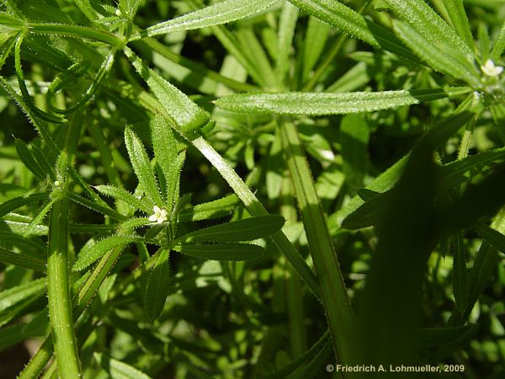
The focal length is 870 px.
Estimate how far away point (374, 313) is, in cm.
8.5
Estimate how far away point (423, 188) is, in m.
0.085
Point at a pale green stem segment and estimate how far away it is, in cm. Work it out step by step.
Position in the image: (320, 246)
Edges: (286, 120), (352, 362)
Size in the image = sqrt((352 - 286)**2 + (362 - 120)**2) = 251 px
Physical size ~ 3.7 cm
Distance from the camera = focal length * physical size / size in the image = 870 * 3.7 / 251 = 12.8 cm
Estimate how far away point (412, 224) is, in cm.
8.4
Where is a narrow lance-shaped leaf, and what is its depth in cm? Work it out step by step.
Position in the image: (332, 100)
Edges: (218, 105), (468, 90)
Size in the image = sqrt((468 - 218)**2 + (105 - 90)**2) = 250 px
Physical size ~ 3.5 cm
Distance from the camera = focal length * physical size / size in the image = 870 * 3.5 / 250 = 12.2 cm
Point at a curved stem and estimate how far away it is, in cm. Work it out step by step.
Position in the image: (77, 32)
Edges: (28, 24), (124, 42)
Size in the image = sqrt((124 - 28)**2 + (42 - 24)**2) = 98 px
Physical size ~ 1.3 cm
Distance from the camera = focal length * physical size / size in the image = 870 * 1.3 / 98 = 11.5 cm
